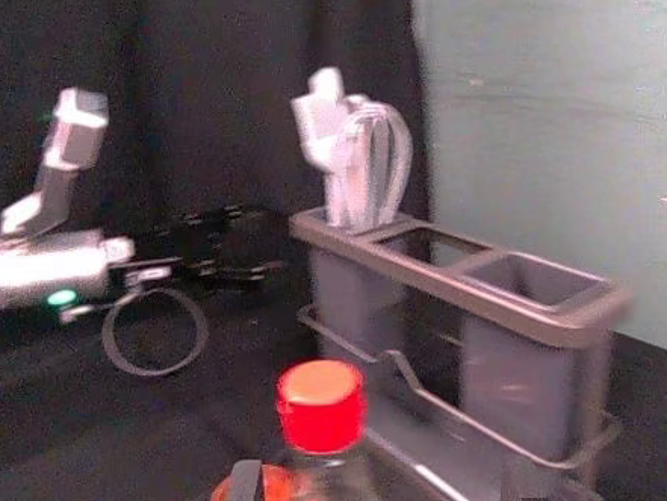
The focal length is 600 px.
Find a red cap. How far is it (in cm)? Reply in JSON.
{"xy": [321, 403], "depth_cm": 21.2}
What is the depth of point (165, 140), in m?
0.948
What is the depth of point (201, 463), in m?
0.439
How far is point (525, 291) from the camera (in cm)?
34.7
